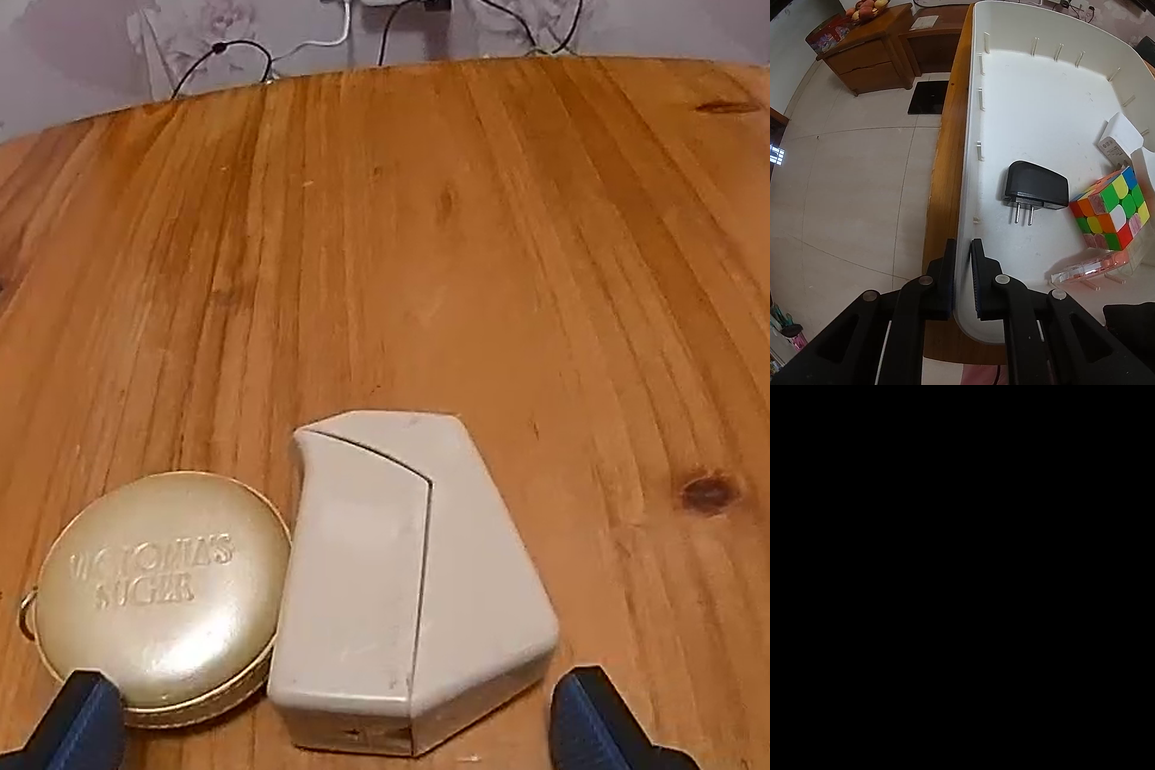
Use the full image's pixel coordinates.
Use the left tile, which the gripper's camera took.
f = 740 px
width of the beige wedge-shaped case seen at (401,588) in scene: 44mm.
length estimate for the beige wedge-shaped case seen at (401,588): 64mm.
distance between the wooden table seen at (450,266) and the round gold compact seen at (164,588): 134mm.
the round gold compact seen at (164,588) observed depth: 133mm.
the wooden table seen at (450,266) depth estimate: 213mm.
